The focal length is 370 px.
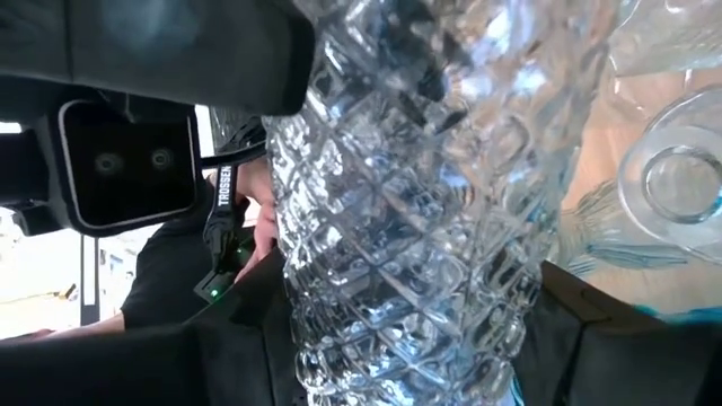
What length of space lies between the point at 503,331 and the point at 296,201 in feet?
0.158

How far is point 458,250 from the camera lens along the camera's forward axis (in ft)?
0.207

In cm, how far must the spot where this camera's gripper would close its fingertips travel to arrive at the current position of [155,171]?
8.3

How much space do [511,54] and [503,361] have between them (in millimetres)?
59

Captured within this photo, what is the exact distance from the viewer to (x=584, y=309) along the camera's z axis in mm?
63

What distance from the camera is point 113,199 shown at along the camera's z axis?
0.114 m

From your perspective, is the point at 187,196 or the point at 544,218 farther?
the point at 187,196

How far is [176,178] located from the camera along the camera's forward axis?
0.403 ft

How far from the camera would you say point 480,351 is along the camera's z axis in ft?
0.232

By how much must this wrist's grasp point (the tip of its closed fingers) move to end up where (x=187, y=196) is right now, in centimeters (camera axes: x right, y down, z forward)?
(-7.0, -2.0, 1.7)

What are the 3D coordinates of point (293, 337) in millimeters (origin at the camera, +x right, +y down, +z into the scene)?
(-14, 30, 79)

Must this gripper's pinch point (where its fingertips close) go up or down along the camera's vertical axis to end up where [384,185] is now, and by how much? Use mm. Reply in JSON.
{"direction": "up", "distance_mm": 21}

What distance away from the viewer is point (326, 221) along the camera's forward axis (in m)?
0.065

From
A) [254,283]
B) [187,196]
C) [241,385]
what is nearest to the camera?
[241,385]

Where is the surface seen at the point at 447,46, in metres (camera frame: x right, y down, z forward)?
(0.013, -0.023, 0.055)

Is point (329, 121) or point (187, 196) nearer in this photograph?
point (329, 121)

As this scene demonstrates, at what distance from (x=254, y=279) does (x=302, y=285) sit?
0.016 meters

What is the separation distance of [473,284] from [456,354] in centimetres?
1.4

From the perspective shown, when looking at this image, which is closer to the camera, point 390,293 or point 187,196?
point 390,293

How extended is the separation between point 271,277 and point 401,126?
45 millimetres

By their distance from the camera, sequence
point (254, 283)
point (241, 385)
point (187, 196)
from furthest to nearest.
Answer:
point (187, 196) → point (254, 283) → point (241, 385)

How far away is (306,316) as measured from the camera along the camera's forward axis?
0.072 metres

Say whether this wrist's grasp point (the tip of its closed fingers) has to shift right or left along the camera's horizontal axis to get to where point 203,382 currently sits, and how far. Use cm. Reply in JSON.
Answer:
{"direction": "left", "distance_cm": 3.1}

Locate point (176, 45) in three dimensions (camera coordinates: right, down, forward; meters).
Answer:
(-0.024, -0.021, 0.048)

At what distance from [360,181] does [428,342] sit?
3.2 centimetres

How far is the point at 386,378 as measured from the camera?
0.069m

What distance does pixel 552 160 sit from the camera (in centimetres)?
6.5
